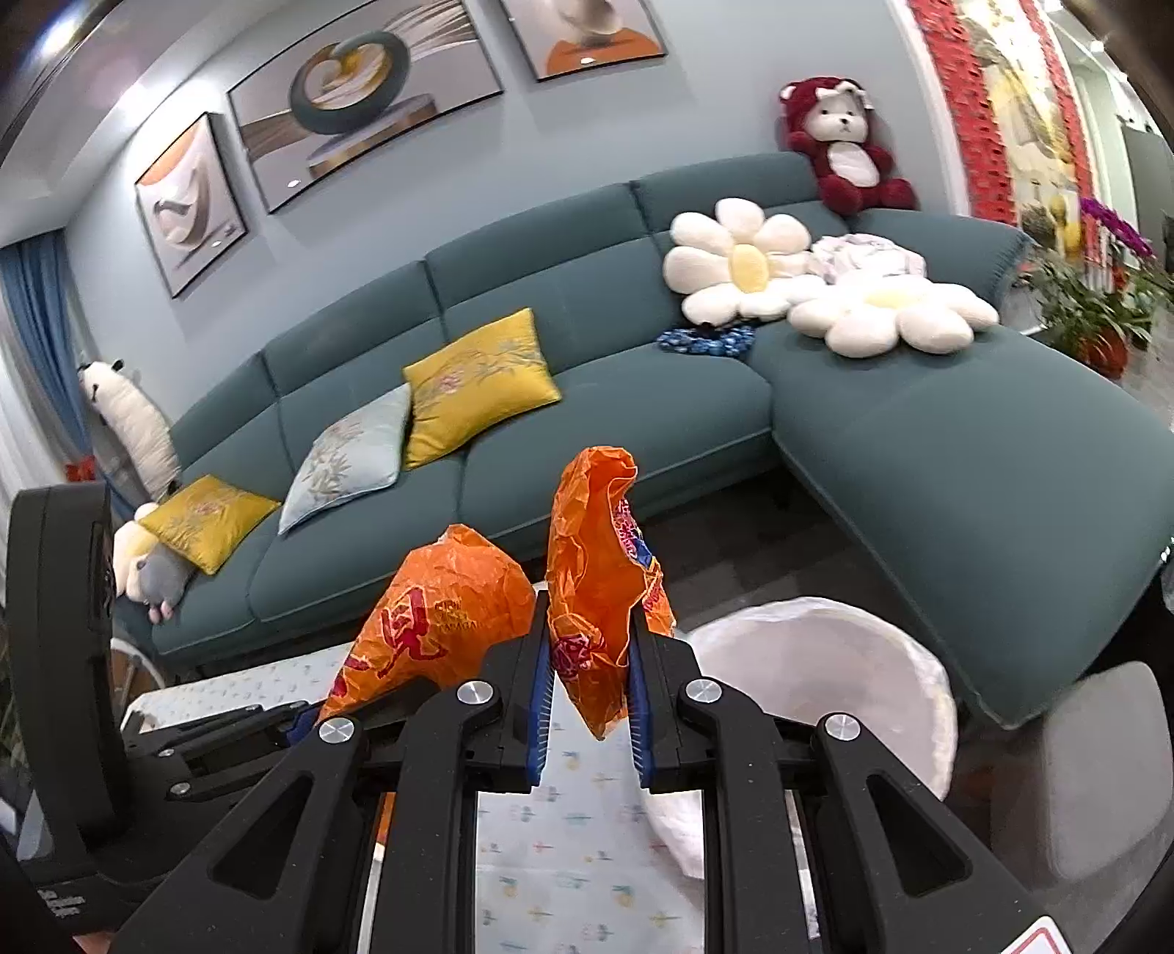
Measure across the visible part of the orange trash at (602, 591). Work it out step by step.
Physical size ~ 3.2 cm
Endpoints: (549, 605), (662, 576)
Apparent size = sqrt((662 - 549)**2 + (605 - 576)**2) = 117 px
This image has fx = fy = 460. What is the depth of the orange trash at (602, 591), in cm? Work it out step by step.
Depth = focal length * physical size / apparent size = 460 * 3.2 / 117 = 12.6 cm
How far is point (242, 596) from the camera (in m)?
0.976
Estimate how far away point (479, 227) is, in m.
1.330
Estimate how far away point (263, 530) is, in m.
1.216
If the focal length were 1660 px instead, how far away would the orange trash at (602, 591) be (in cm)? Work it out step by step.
Depth = focal length * physical size / apparent size = 1660 * 3.2 / 117 = 45.4 cm
